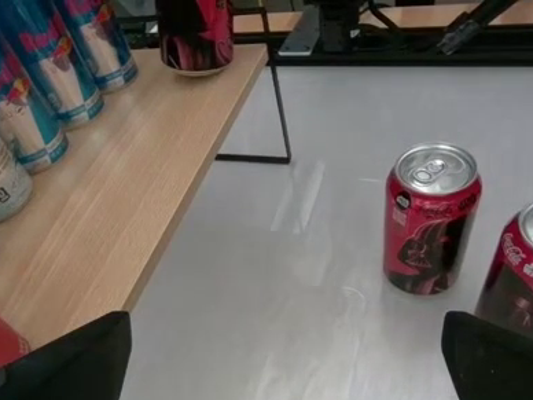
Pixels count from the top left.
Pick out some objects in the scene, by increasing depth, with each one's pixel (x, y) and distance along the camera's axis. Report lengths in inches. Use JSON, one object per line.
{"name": "red Coca-Cola can", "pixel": [434, 190], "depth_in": 11.7}
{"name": "red Tango can", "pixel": [197, 36], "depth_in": 14.1}
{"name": "blue Red Bull can", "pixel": [95, 30], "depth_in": 14.9}

